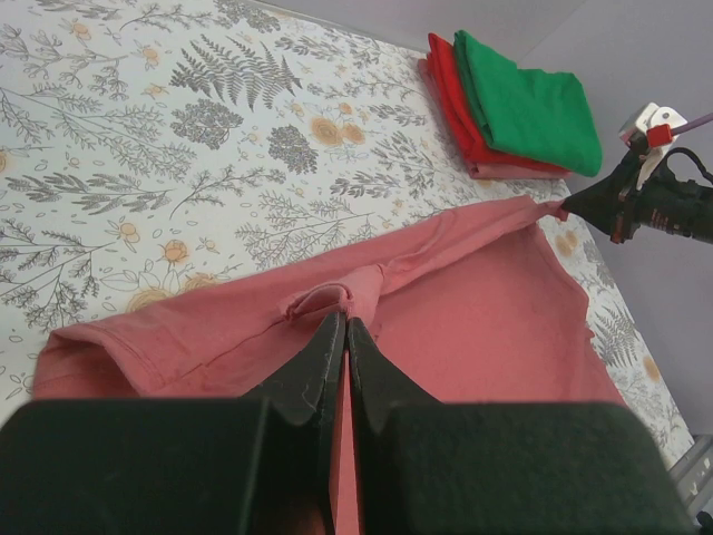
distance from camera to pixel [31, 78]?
About 34.5 centimetres.

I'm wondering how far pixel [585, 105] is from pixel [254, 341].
About 67.3 centimetres.

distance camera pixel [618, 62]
About 73.2 centimetres.

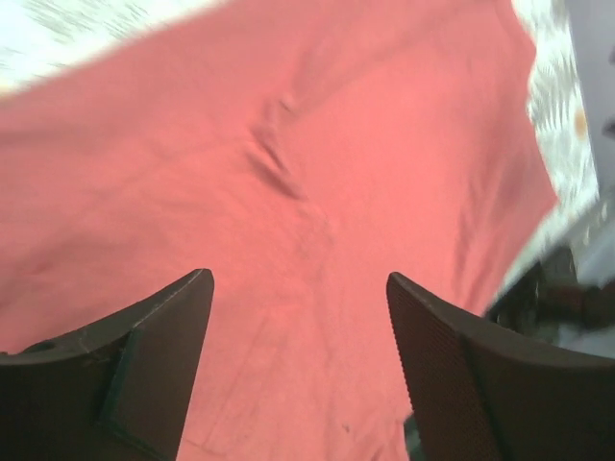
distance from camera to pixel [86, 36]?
About 22.1 centimetres.

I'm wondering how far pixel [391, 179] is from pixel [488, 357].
About 29.5 centimetres.

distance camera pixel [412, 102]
About 36.3 centimetres.

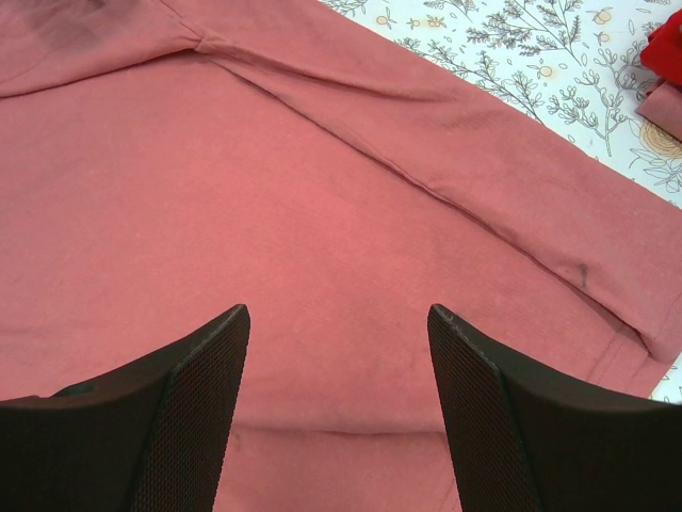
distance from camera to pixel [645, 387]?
About 25.2 centimetres.

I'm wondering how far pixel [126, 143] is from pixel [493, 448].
About 33.4 centimetres.

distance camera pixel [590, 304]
About 26.7 centimetres.

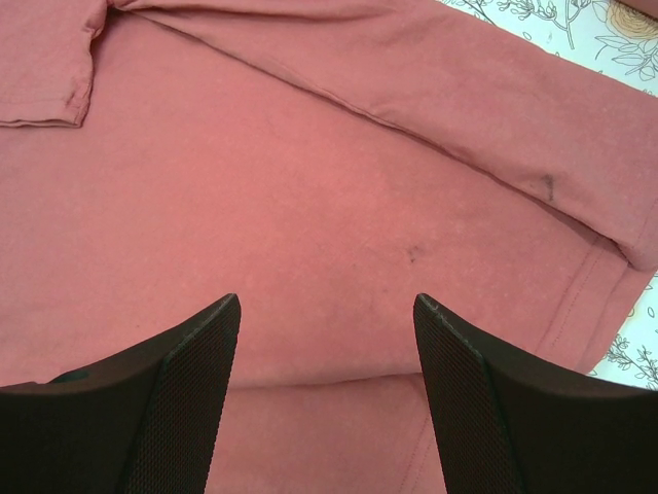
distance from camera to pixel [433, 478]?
About 22.3 centimetres.

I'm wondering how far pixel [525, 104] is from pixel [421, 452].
About 21.3 centimetres.

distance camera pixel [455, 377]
About 10.1 centimetres.

